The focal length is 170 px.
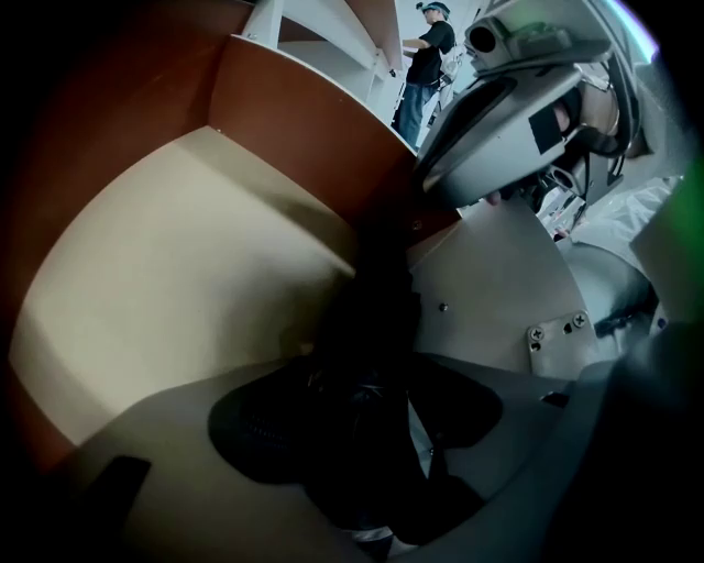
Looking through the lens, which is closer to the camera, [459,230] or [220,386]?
[220,386]

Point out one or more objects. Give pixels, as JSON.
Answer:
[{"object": "open drawer", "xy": [166, 287]}]

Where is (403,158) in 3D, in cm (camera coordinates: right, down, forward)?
(4.4, -10.4, 12.2)

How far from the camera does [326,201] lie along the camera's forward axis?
17.6cm

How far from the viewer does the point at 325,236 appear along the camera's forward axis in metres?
0.165

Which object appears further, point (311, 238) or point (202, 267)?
point (311, 238)

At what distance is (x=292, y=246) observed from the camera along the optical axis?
13.7cm

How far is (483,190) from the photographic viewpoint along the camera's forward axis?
0.060 m

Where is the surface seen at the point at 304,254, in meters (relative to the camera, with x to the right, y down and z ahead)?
(-0.043, -0.021, 0.143)

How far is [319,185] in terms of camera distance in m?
0.161

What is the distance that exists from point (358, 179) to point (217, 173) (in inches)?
5.10

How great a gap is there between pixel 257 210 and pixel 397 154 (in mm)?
128

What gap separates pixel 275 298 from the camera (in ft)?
0.379

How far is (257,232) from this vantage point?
11.9 centimetres

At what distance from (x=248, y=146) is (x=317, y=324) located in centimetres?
19.3

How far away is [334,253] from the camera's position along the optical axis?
16.7cm

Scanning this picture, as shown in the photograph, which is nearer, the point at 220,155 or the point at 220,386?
the point at 220,386

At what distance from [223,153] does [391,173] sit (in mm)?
161
